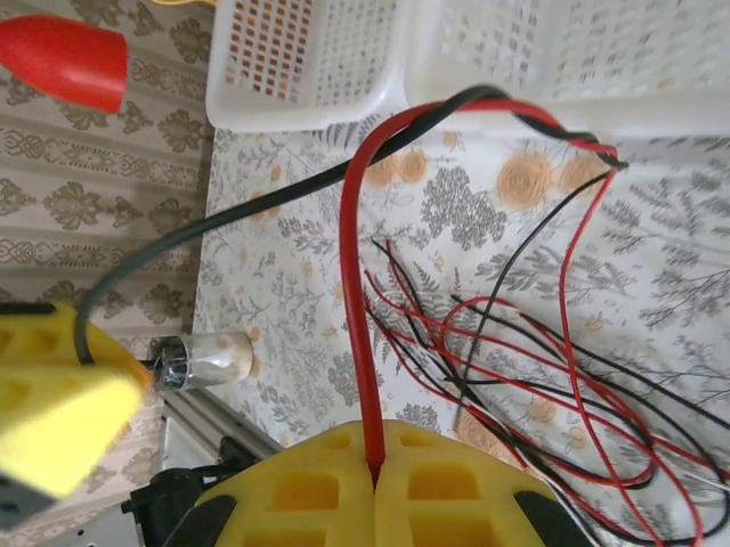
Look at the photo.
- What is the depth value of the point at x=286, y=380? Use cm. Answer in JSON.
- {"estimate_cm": 51.2}
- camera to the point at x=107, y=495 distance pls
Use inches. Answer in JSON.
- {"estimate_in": 28.0}
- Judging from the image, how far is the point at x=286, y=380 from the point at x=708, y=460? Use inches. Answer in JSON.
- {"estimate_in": 15.4}
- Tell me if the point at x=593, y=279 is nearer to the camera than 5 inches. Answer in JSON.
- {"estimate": false}
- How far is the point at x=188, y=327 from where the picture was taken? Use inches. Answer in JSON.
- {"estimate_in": 30.3}
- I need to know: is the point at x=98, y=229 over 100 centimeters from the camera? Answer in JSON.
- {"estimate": false}
